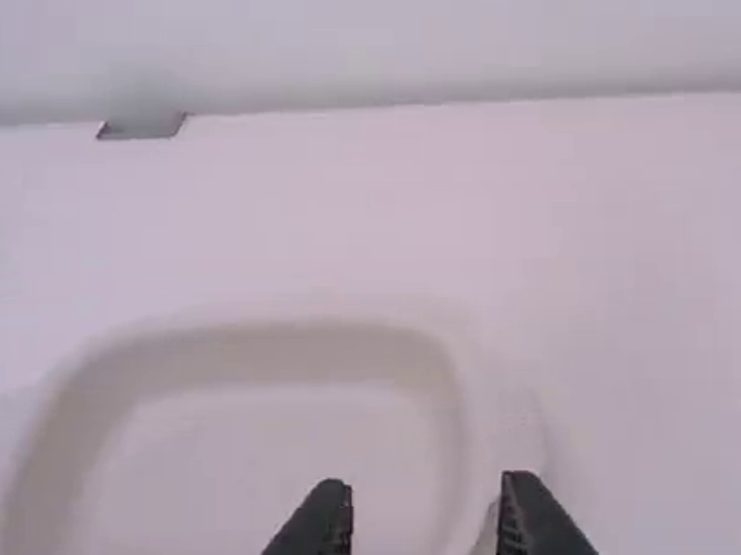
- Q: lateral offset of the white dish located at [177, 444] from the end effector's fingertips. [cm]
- Left by 11.7 cm.
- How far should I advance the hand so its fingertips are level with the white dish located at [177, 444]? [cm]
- 18.6 cm.
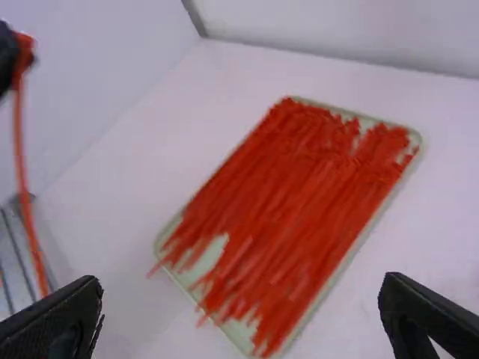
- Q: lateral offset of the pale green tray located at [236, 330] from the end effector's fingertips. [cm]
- Left by 0.6 cm.
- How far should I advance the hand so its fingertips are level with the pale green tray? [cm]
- 17.4 cm.
